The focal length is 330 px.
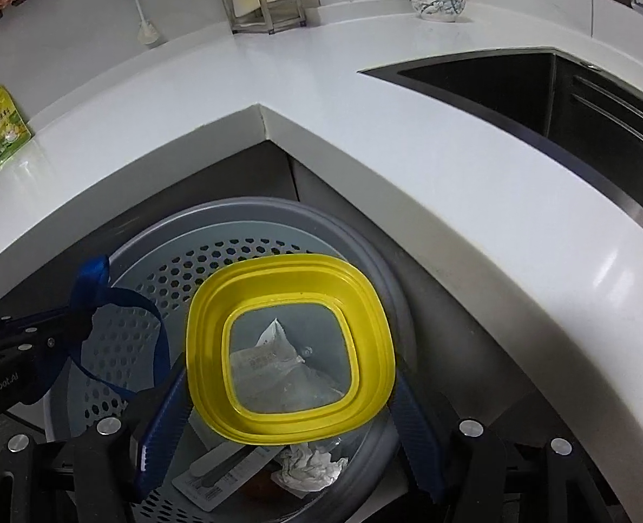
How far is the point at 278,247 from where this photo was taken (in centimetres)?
28.0

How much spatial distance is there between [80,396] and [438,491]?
260mm

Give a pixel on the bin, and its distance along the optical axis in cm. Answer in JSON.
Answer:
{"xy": [159, 271], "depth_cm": 28.0}

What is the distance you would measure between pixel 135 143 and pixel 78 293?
14.8 cm

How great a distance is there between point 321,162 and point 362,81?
104 millimetres

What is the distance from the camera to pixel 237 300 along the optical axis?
0.13 meters

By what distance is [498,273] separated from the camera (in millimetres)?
110

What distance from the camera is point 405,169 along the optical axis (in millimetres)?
153

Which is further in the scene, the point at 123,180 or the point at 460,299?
the point at 123,180

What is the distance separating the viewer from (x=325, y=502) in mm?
120

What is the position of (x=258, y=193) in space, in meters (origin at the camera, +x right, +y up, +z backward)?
(-0.060, 0.066, -0.314)

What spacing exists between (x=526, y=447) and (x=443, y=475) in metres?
0.03

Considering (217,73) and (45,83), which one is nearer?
(217,73)

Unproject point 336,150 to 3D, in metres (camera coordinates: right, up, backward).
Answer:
(0.009, 0.061, -0.177)

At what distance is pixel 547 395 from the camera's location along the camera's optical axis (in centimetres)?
10.3

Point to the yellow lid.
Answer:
(289, 347)

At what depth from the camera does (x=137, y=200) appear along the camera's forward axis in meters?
0.24

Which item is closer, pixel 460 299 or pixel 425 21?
pixel 460 299

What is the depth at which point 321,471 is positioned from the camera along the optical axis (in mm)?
266
